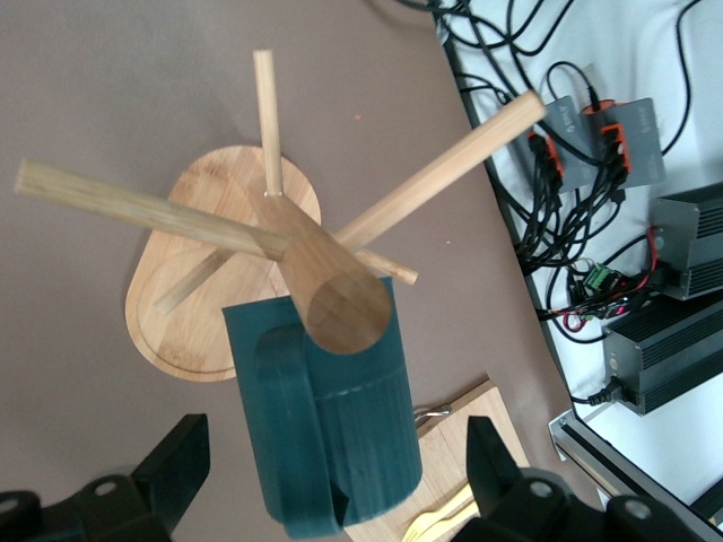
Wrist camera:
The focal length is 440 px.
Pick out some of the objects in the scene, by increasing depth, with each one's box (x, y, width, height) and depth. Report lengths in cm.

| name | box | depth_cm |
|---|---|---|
| wooden mug tree | [16, 51, 529, 304] | 11.5 |
| teal mug | [224, 297, 197, 242] | 15.6 |
| wooden cutting board | [125, 146, 196, 236] | 39.2 |
| gray electronics box | [513, 96, 83, 97] | 41.9 |
| gray electronics box | [581, 98, 84, 91] | 43.3 |
| gray electronics box | [651, 183, 72, 117] | 49.7 |
| wooden cutting board | [346, 381, 183, 161] | 51.3 |
| wooden fork | [402, 483, 70, 59] | 53.8 |
| gray electronics box | [603, 292, 120, 124] | 53.8 |

